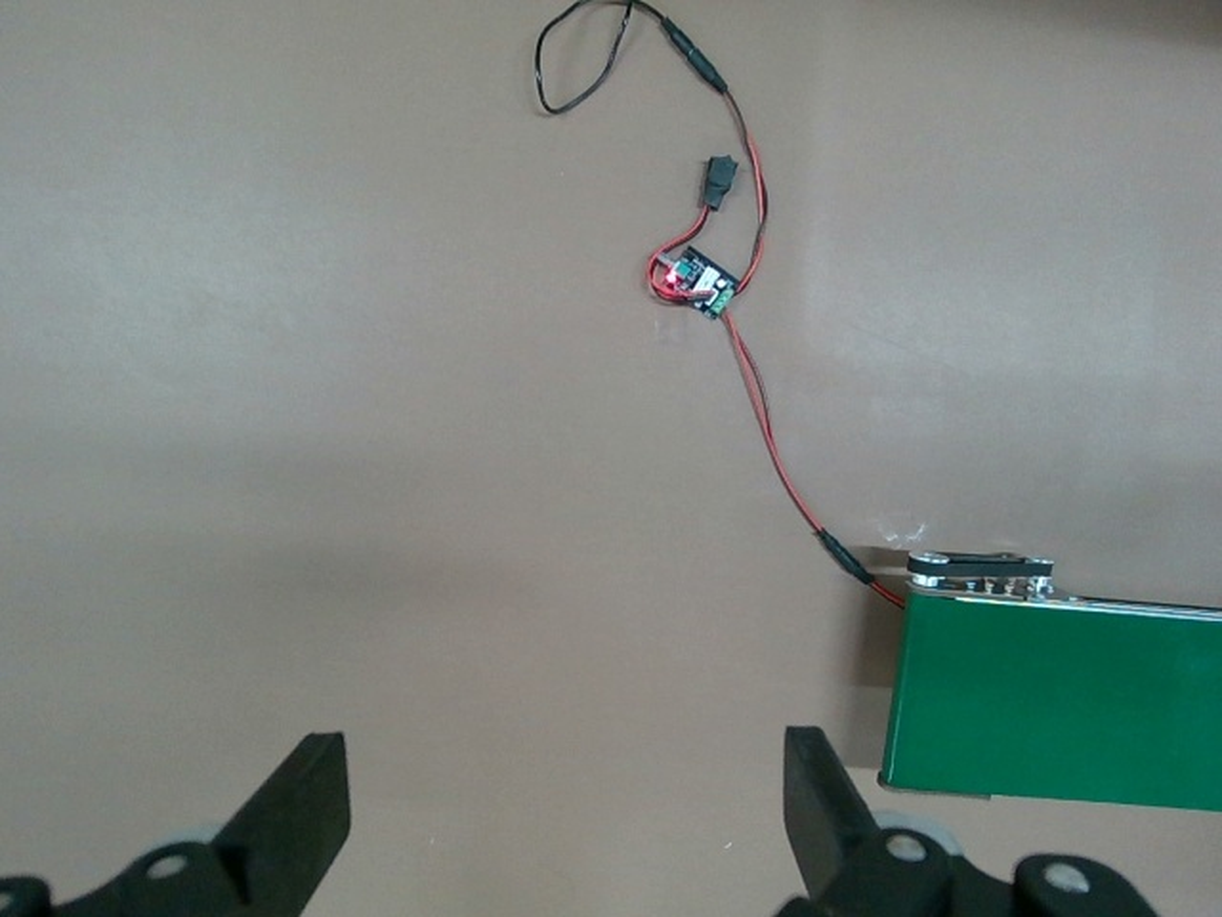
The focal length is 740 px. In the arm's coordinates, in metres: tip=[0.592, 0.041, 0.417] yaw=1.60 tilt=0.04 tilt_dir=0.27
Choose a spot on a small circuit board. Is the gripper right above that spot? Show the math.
Small circuit board: pixel (697, 277)
Spot straight below the gripper: (598, 475)
Gap right in the image ≈ 0.078 m
Gap up in the image ≈ 0.149 m
Image right, in the arm's axes = (cos(yaw), sin(yaw)) = (cos(1.60), sin(1.60)) = (-0.029, 1.000)
Image up, in the arm's axes = (-sin(yaw), cos(yaw)) = (-1.000, -0.029)
Move = gap right × image right + gap up × image up = 0.078 × (-0.029, 1.000) + 0.149 × (-1.000, -0.029) = (-0.151, 0.074) m
Goal = tip + move = (0.592, 0.041) + (-0.151, 0.074) = (0.441, 0.115) m
Distance to move = √((-0.151)² + 0.074²) = 0.168 m
Lined up (within 0.02 m)? 0.168 ≥ 0.02, so no
